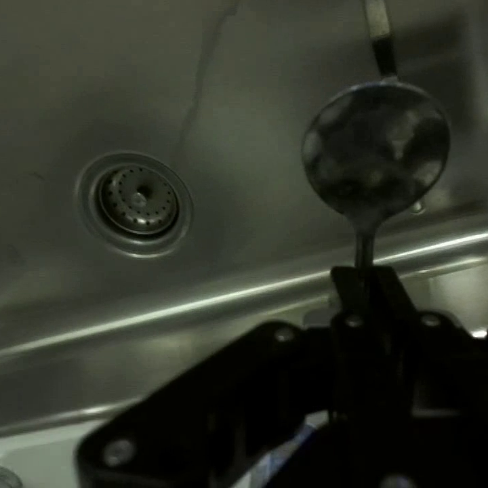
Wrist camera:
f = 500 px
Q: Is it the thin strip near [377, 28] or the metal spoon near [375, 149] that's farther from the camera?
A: The thin strip, by depth.
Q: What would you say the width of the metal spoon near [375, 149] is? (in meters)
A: It's about 0.04 meters across.
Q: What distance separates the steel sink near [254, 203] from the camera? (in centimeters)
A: Maybe 47 centimeters.
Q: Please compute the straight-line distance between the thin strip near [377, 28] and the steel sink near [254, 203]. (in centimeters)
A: Straight line: 18 centimeters.
